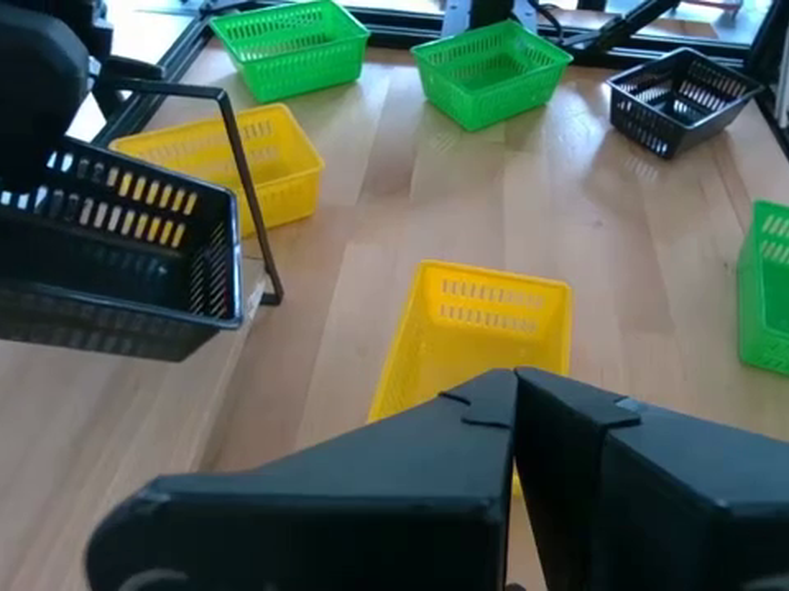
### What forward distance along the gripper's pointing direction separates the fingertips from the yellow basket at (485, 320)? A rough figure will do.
0.30 m.

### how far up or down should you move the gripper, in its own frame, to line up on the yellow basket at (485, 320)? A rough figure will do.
0.11 m down.

